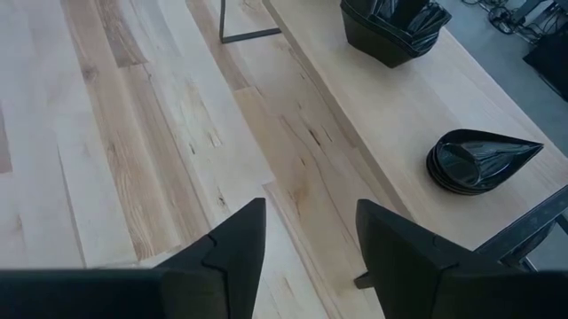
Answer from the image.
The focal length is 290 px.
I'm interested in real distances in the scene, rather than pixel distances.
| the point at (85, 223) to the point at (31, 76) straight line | 21.6 centimetres |
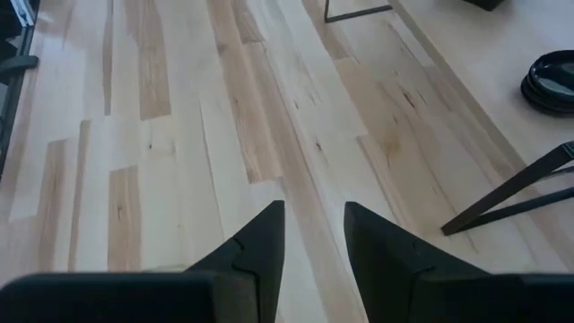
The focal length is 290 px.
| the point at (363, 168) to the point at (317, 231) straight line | 10.4 centimetres |
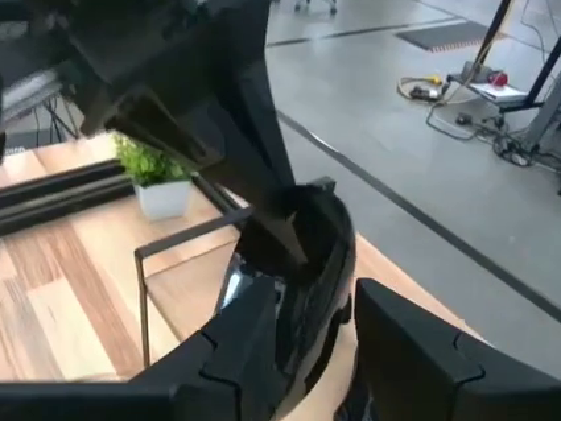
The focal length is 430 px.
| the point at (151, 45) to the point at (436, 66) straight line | 441.1 centimetres |
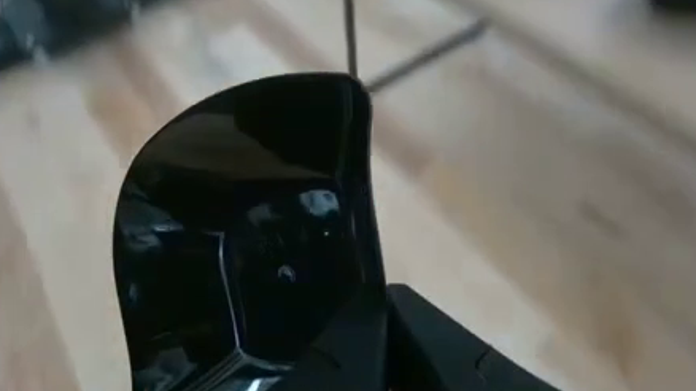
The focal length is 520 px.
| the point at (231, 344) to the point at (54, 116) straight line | 45.0 centimetres |
